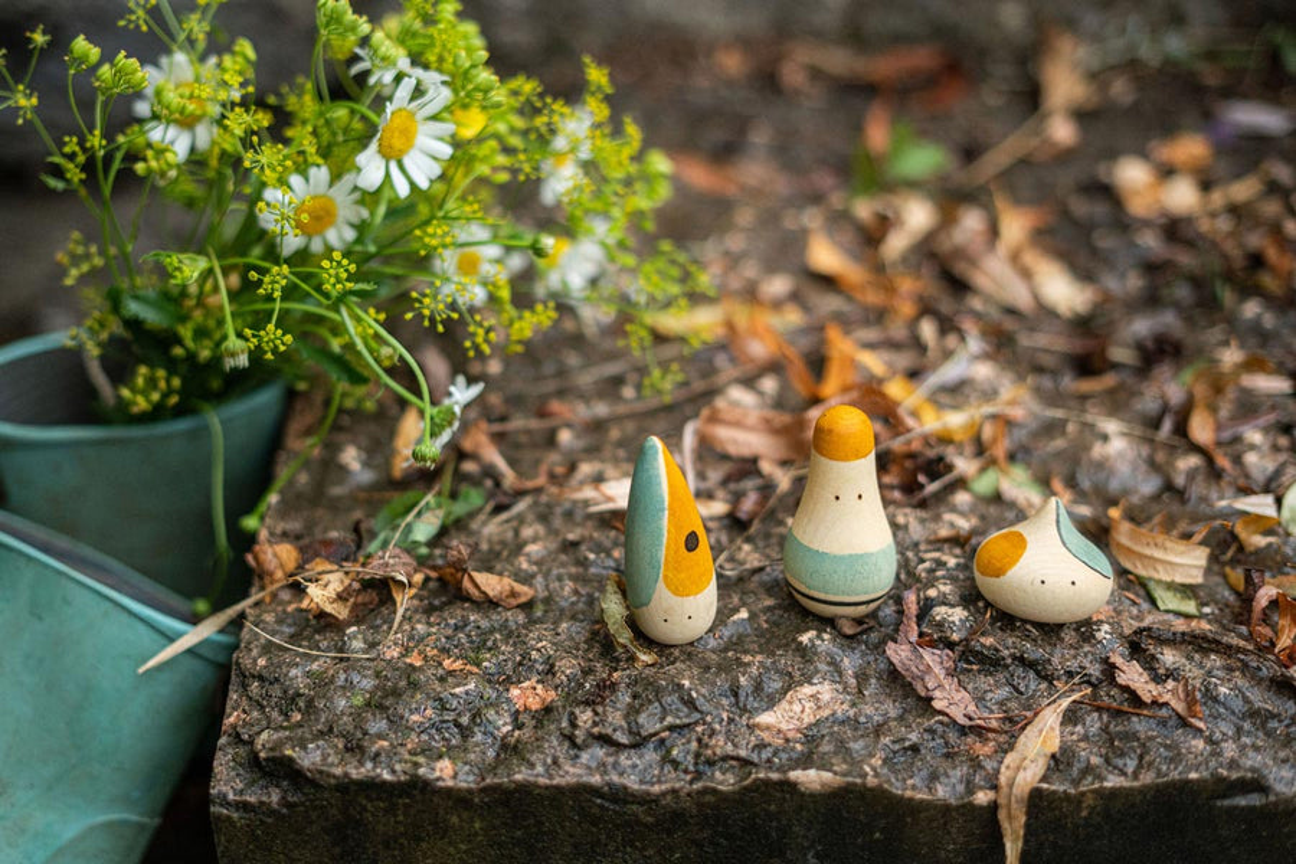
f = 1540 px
Query: Depth reading at the teal and yellow wooden figure @ column 667, row 552? [centimeters] Use a full sentence.
Result: From the viewpoint of this photo, the teal and yellow wooden figure @ column 667, row 552 is 40.0 centimetres away.
Query: In terms of distance from the camera, does the painted wooden toy @ column 840, row 523 exceed the green stem @ column 218, row 504? Yes or no?
Result: no
Query: how far apart the painted wooden toy @ column 840, row 523 and the green stem @ column 218, row 504
[centimeters] Use a full sentence.
Result: The green stem @ column 218, row 504 lies at a distance from the painted wooden toy @ column 840, row 523 of about 20.7 centimetres.
Query: distance from camera to the fallen leaf @ column 932, row 671? [centimeters] Use a full sentence.
Result: In camera coordinates, the fallen leaf @ column 932, row 671 has a depth of 41.3 centimetres.
